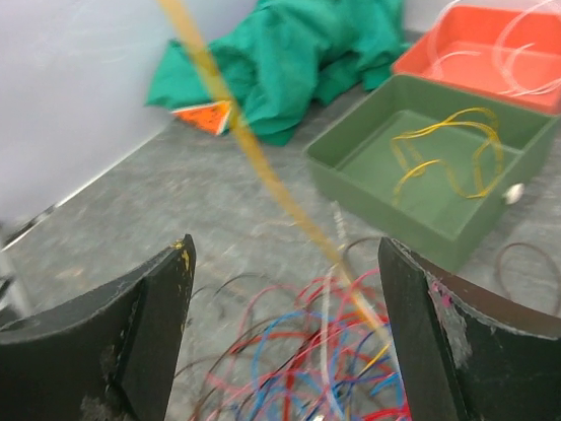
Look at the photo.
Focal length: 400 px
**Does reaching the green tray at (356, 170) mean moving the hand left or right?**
right

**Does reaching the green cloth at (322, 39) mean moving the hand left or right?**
right

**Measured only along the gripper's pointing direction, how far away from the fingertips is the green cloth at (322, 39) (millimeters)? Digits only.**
415

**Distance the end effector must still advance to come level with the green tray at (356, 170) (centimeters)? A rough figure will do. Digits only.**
26

